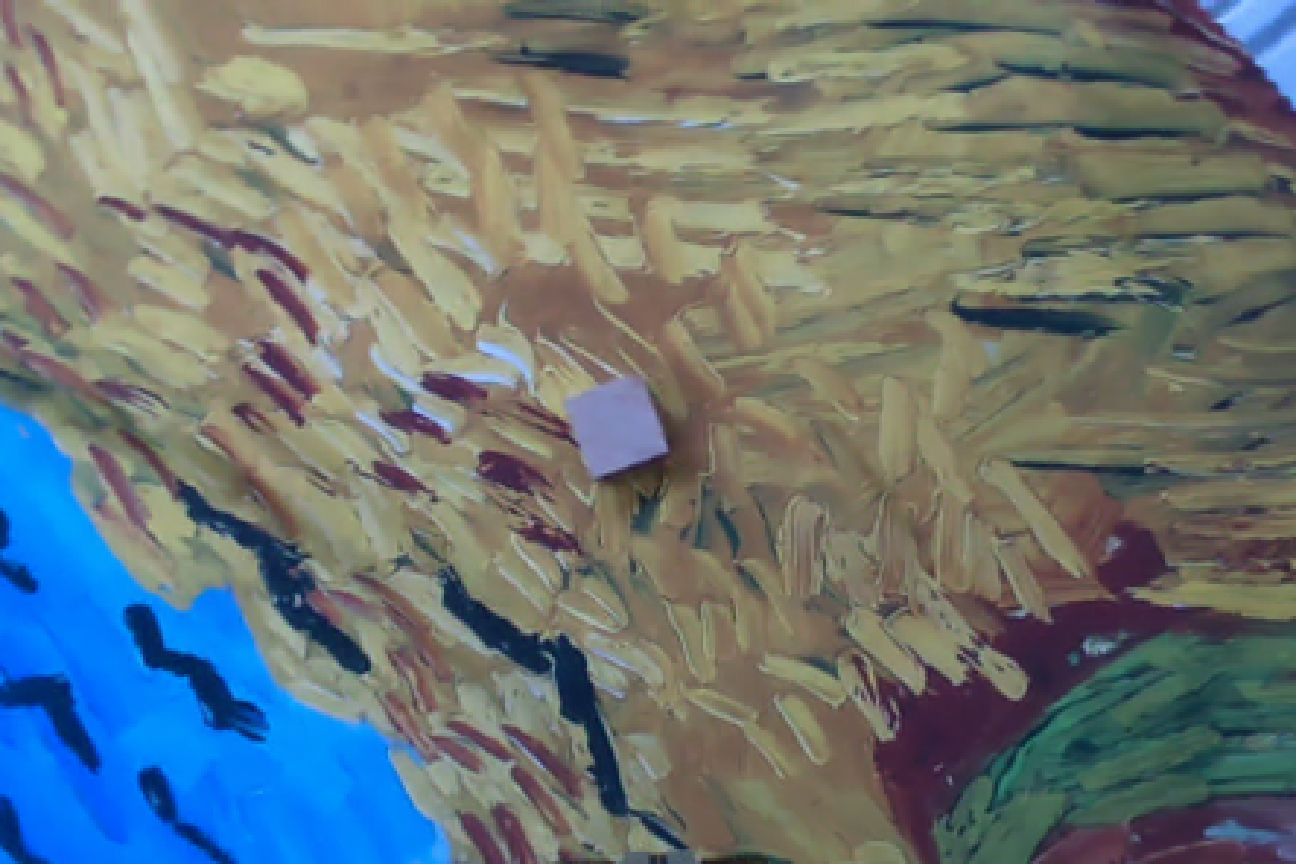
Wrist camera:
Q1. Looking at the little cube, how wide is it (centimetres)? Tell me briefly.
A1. That'd be about 2.9 cm.

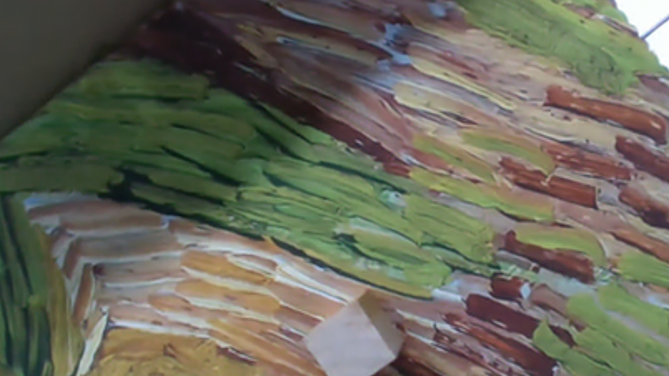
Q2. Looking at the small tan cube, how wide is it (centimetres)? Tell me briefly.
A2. That'd be about 3.9 cm.

